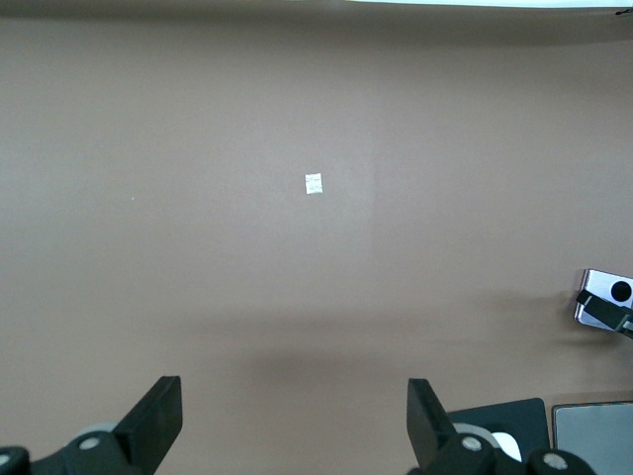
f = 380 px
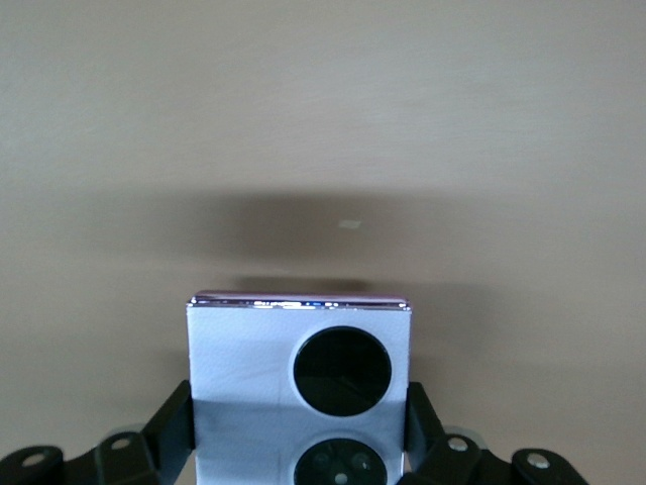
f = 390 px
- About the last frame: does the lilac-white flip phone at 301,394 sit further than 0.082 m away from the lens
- Yes.
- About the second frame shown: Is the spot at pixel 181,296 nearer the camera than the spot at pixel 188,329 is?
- No.
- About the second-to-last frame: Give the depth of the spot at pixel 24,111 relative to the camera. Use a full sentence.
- The range from the camera to the spot at pixel 24,111 is 0.587 m.
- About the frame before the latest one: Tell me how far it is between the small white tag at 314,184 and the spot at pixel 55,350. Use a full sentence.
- The estimated distance from the spot at pixel 55,350 to the small white tag at 314,184 is 0.480 m.
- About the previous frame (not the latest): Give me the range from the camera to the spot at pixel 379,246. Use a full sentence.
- The camera sees the spot at pixel 379,246 at a depth of 0.594 m.
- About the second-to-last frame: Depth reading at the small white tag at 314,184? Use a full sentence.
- The photo places the small white tag at 314,184 at a depth of 0.591 m.
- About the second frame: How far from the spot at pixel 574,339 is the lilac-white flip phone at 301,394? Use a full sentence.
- A straight line from the lilac-white flip phone at 301,394 to the spot at pixel 574,339 would be 0.135 m long.
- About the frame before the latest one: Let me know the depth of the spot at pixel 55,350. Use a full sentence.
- The spot at pixel 55,350 is at a depth of 0.594 m.
